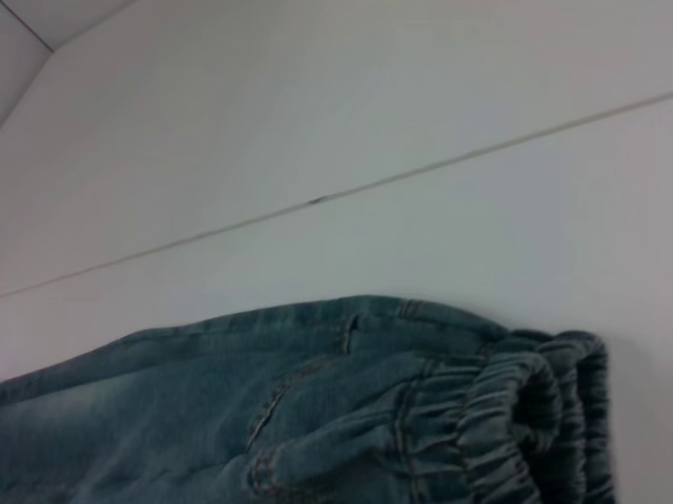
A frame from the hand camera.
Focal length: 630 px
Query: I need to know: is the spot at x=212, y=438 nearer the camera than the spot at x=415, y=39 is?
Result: Yes.
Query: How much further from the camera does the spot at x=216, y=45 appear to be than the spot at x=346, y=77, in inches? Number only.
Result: 7.7
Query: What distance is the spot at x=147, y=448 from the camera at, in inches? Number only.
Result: 14.2
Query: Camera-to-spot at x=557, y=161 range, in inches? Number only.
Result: 13.1
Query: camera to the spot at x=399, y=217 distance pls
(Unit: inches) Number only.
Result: 14.8
